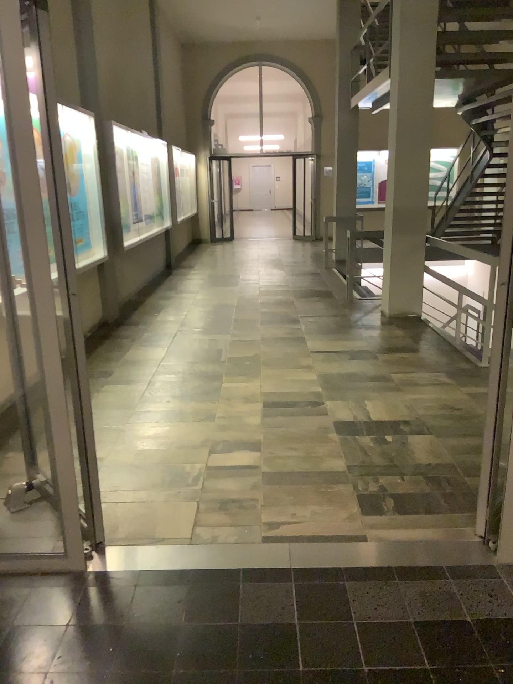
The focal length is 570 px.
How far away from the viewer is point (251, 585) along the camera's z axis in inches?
84.7

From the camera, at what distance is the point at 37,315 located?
206 cm

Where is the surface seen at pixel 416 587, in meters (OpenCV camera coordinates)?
(0.60, 0.95, 2.12)

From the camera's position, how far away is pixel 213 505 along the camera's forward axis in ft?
8.89

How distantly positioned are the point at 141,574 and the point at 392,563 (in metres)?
0.99

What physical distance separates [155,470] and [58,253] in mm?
1416

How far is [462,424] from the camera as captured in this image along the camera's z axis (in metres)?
3.51

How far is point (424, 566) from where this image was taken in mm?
2238

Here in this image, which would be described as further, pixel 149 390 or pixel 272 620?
pixel 149 390

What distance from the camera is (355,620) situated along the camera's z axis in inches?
77.9

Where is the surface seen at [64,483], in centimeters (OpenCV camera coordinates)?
(-72, 56, 214)

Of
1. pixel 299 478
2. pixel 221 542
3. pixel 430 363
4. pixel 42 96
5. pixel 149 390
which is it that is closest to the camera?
pixel 42 96

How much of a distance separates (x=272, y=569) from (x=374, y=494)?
74cm

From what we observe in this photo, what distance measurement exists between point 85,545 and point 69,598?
10.3 inches

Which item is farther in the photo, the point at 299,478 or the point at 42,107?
the point at 299,478

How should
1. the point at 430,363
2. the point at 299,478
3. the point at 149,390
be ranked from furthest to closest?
the point at 430,363, the point at 149,390, the point at 299,478

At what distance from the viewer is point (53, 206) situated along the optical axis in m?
2.03

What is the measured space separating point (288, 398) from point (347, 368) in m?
0.80

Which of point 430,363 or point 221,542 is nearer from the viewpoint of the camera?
point 221,542

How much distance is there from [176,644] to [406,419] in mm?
2179

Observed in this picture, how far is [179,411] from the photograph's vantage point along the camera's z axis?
3840 mm

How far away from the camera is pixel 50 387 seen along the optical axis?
2.10m

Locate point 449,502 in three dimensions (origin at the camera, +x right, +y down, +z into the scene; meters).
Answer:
(0.90, 0.78, 2.65)
